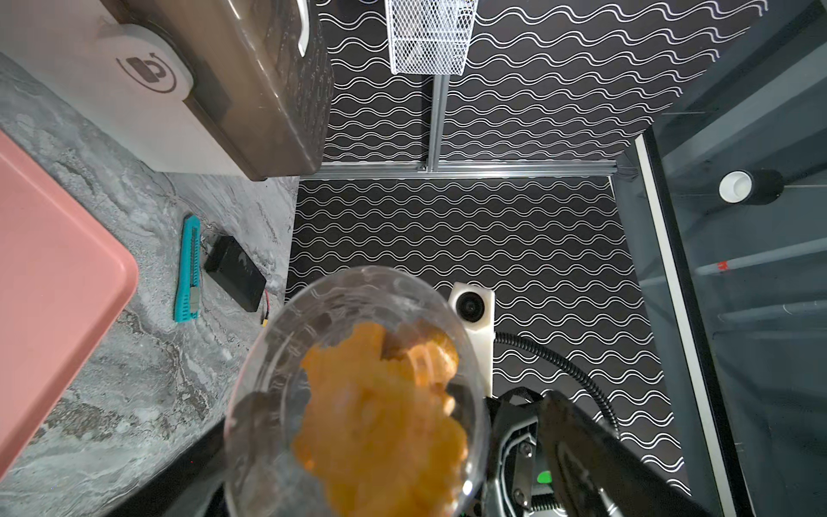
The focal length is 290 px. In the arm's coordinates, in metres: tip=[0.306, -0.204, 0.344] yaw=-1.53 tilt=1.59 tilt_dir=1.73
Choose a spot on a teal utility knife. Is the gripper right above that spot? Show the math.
Teal utility knife: at (188, 298)
Spot straight below the gripper: left of the picture
Gap right in the picture ≈ -0.293 m (measured parallel to the ground, though from here the point appears right of the landing spot)
Gap up in the picture ≈ 0.126 m
Picture right, in the arm's axes = (cos(yaw), sin(yaw)) = (cos(-1.53), sin(-1.53)) = (0.041, -0.999)
Picture up, in the arm's axes = (-sin(yaw), cos(yaw)) = (0.999, 0.041)
Move = gap right × picture right + gap up × picture up = -0.293 × (0.041, -0.999) + 0.126 × (0.999, 0.041) = (0.114, 0.298) m
Goal = tip + move = (0.306, -0.204) + (0.114, 0.298) = (0.420, 0.094) m
Length of the move = √(0.114² + 0.298²) = 0.319 m
Lined up (within 0.02 m)? 0.319 ≥ 0.02, so no
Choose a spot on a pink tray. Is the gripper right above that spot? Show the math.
Pink tray: at (67, 270)
Spot straight below the gripper: left of the picture
Gap right in the picture ≈ -0.182 m (measured parallel to the ground, though from here the point appears right of the landing spot)
Gap up in the picture ≈ 0.033 m
Picture right, in the arm's axes = (cos(yaw), sin(yaw)) = (cos(-1.53), sin(-1.53)) = (0.041, -0.999)
Picture up, in the arm's axes = (-sin(yaw), cos(yaw)) = (0.999, 0.041)
Move = gap right × picture right + gap up × picture up = -0.182 × (0.041, -0.999) + 0.033 × (0.999, 0.041) = (0.026, 0.183) m
Goal = tip + move = (0.306, -0.204) + (0.026, 0.183) = (0.332, -0.021) m
Length of the move = √(0.026² + 0.183²) = 0.185 m
Lined up (within 0.02 m)? 0.185 ≥ 0.02, so no
